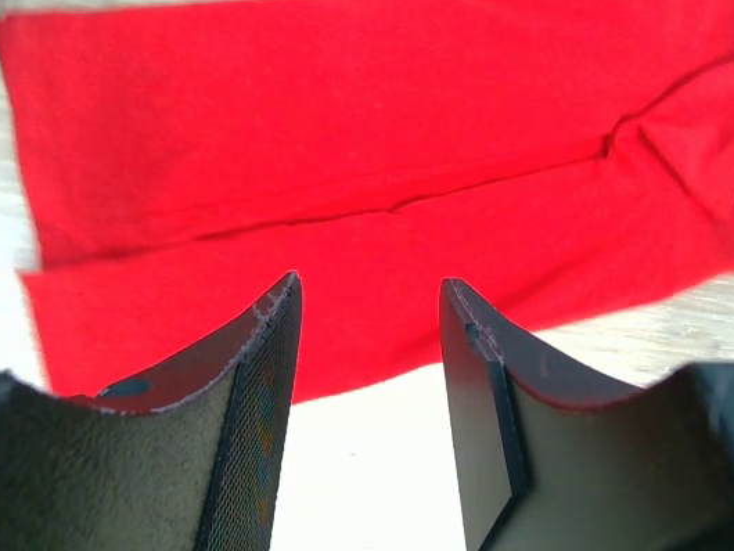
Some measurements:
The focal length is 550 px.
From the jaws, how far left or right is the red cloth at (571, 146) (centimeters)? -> 13.2 centimeters to the right
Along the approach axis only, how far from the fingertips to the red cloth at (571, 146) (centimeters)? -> around 19.6 centimeters
